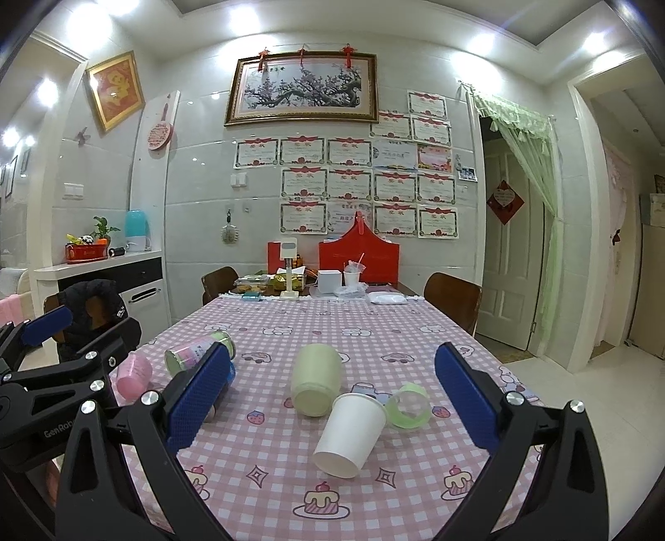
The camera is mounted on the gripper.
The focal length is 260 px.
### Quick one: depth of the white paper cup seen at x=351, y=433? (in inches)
Depth: 9.3 in.

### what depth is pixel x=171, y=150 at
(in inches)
Estimated at 54.7 in.

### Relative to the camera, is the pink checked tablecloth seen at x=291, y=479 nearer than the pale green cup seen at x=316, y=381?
Yes

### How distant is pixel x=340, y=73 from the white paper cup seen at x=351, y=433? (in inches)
Roughly 72.1 in.

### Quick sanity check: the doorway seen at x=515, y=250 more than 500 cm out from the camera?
No

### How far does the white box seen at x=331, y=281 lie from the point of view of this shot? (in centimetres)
That's 109.9 cm.

